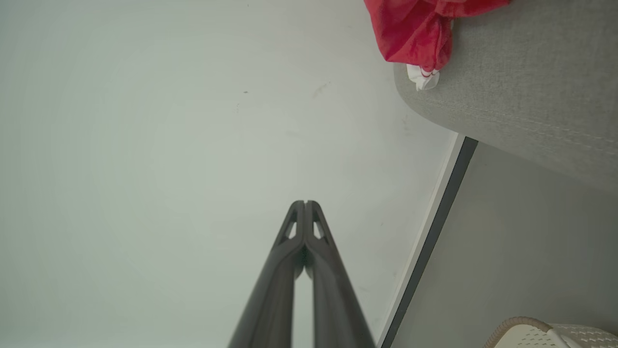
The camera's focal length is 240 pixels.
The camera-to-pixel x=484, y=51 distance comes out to 19 cm.
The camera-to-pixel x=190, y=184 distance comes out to 62 cm.
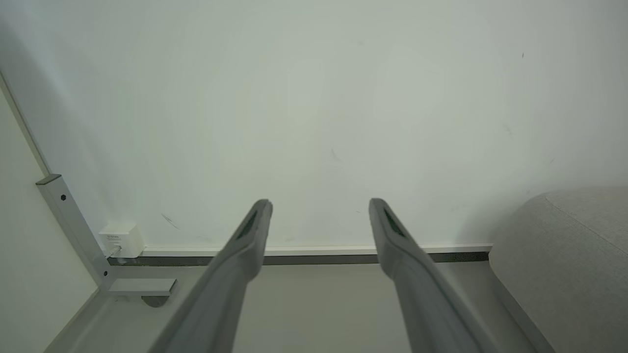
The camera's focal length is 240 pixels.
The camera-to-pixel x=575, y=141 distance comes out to 59 cm.
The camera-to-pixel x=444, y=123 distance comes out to 57 cm.
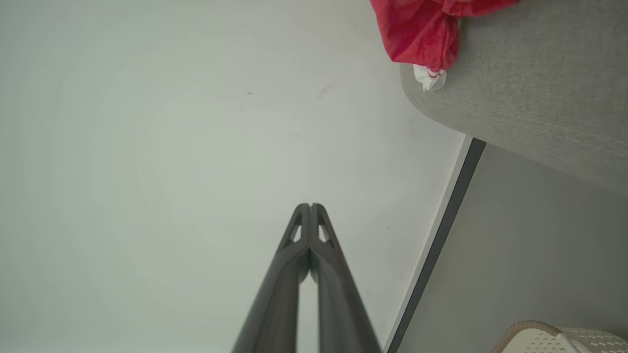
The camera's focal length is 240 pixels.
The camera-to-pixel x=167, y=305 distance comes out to 80 cm.
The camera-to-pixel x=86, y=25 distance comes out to 45 cm.
